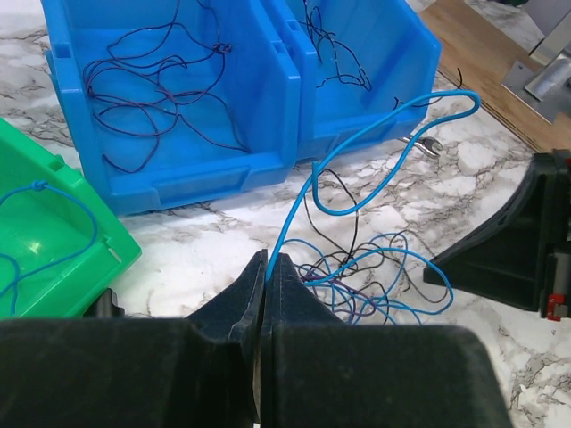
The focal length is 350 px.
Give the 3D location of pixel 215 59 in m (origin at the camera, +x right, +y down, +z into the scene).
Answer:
(-0.074, -0.163, 0.356)

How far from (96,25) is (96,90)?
0.083 m

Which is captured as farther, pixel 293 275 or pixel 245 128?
pixel 245 128

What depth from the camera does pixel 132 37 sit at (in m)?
0.358

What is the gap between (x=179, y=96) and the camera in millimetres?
343

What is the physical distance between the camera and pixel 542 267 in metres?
0.223

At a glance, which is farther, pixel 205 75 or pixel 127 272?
pixel 205 75

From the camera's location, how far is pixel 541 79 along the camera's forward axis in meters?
0.522

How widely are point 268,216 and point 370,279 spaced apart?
0.367ft

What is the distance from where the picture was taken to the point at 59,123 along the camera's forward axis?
298 mm

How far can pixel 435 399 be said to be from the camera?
29 millimetres

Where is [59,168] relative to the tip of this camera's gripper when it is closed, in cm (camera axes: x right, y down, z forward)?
(-12.7, -4.8, 5.3)

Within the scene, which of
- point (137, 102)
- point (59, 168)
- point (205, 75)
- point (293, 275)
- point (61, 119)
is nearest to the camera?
point (293, 275)

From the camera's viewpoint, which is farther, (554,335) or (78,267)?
(554,335)

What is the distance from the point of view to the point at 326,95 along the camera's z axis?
0.408 metres

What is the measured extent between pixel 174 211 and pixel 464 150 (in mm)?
375

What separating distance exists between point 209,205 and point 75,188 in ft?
0.398

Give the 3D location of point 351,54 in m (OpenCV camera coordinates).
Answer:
(0.074, -0.190, 0.403)

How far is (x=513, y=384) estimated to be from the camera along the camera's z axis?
322mm

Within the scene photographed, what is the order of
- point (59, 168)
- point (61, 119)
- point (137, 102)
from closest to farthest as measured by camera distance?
1. point (59, 168)
2. point (61, 119)
3. point (137, 102)

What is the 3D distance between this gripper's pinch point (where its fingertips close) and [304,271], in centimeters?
16.2

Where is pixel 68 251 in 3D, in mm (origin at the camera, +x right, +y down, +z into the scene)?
(-159, 24, 250)

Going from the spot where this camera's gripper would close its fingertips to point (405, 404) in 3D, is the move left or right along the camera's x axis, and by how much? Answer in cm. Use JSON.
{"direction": "right", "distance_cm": 1.6}

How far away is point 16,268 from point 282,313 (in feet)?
0.786

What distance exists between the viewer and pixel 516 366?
332mm

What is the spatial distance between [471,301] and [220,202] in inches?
10.49

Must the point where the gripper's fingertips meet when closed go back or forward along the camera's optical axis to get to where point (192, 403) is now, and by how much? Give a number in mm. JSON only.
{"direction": "back", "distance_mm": 109}
